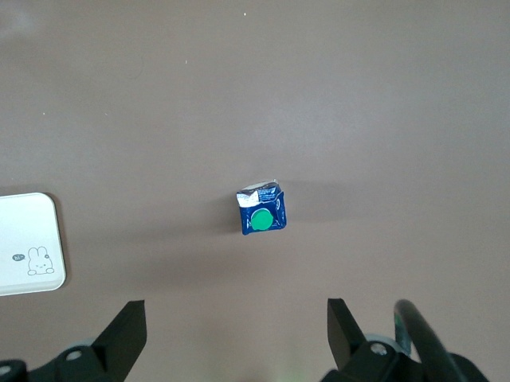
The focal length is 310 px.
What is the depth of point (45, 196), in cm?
66.8
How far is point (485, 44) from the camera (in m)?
0.630
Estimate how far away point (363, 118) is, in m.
0.649
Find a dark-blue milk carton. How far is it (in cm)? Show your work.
Location: (260, 199)
Edges: (239, 210), (283, 203)
Span in pixels = sqrt((283 - 239)**2 + (210 - 203)**2) = 45 px
Real span ~ 7.0 cm
Depth = focal length * real span / span in pixels = 310 * 7.0 / 45 = 48.2 cm
